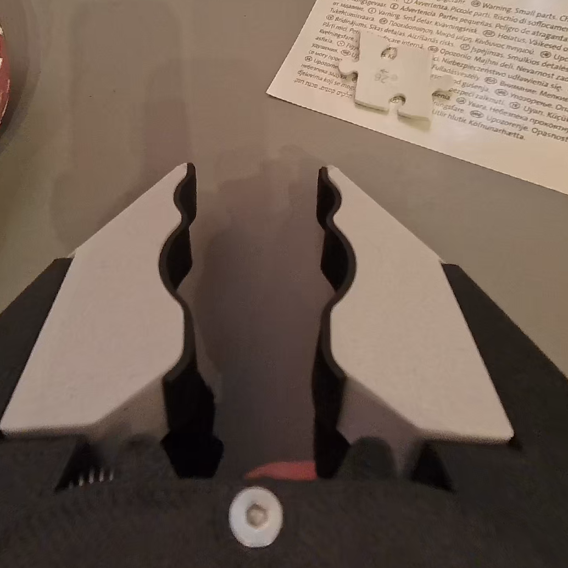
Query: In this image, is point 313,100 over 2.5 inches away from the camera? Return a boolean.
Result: true
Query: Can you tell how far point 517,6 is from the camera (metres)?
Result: I'd say 0.14 metres.
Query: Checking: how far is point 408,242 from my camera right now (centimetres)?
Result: About 10 centimetres from the camera.
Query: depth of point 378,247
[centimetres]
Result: 10 centimetres or so.
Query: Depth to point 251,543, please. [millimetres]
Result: Depth: 55 millimetres.
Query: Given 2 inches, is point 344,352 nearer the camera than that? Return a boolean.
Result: false
